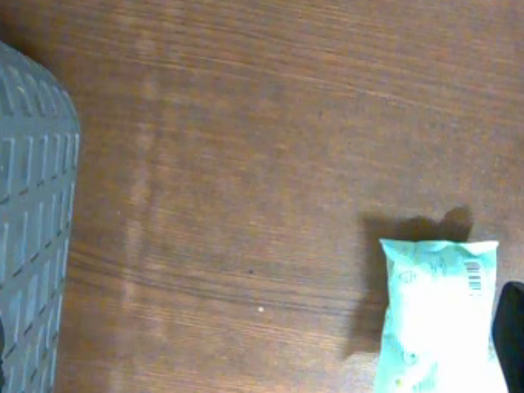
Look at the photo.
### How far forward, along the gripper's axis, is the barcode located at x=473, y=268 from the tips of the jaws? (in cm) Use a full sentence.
In the gripper's forward direction, the gap from the tips to the barcode located at x=473, y=268 measures 19.4 cm.

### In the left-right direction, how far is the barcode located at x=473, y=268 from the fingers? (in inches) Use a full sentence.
To be in line with the barcode located at x=473, y=268, the fingertips should slide 5.9 in to the right.

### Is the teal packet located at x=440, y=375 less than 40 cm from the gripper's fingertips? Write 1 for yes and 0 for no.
1

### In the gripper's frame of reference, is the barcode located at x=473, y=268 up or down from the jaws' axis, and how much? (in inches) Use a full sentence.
The TCP, moving up or down in the gripper's frame to center on the barcode located at x=473, y=268, needs to go 6.2 in down.

